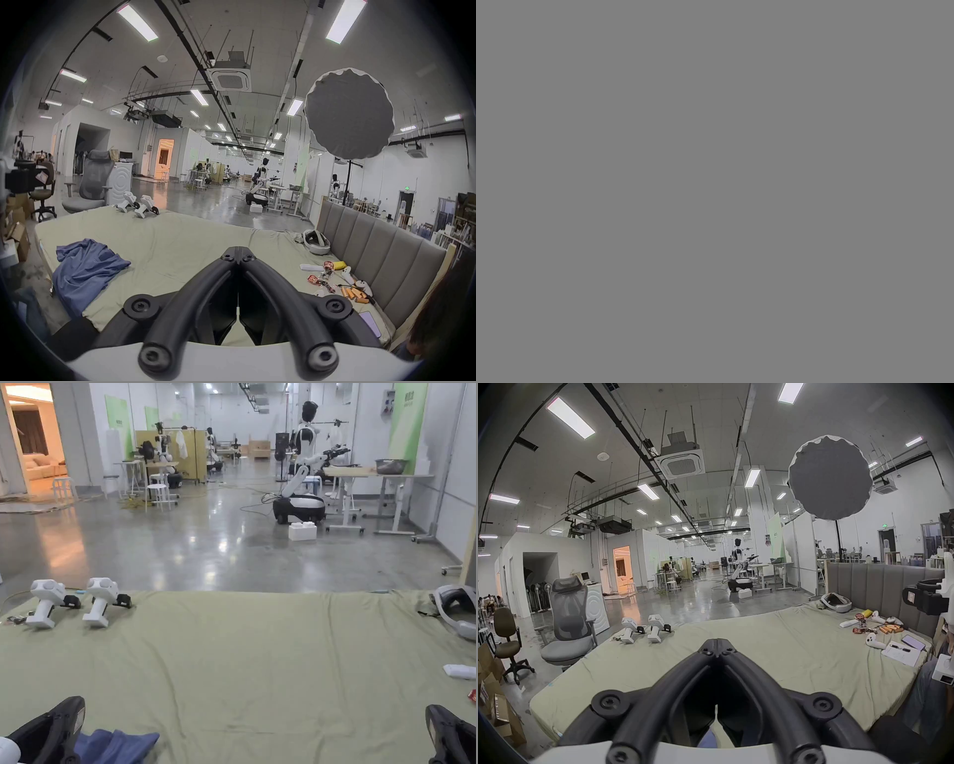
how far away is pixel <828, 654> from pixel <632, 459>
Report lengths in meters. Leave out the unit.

6.68

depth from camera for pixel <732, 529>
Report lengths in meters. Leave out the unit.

7.60

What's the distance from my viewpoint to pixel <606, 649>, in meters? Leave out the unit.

0.80

